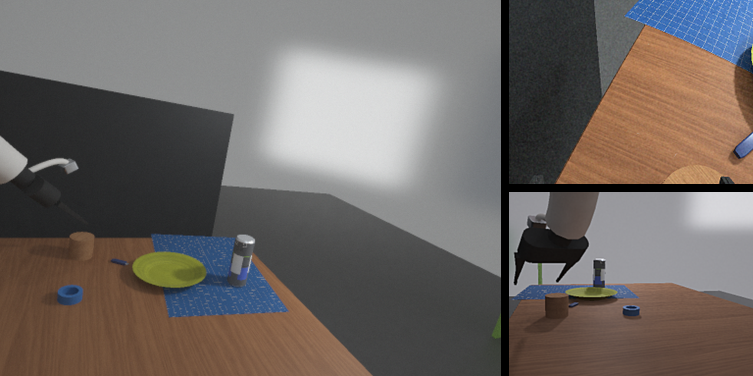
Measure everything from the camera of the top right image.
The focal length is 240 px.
1. From this vantage point, how far off is pixel (705,71) in millimeters?
I'd say 286 millimetres.
2. Can you tell how far the plug at (748,143) is from the camera in millimeters?
It's roughly 229 millimetres from the lens.
3. Who is nearer to the camera, pixel (596,7) or pixel (697,68)?
Pixel (697,68) is closest.
4. Give me the depth of pixel (702,83). Use millimeters.
Roughly 276 millimetres.
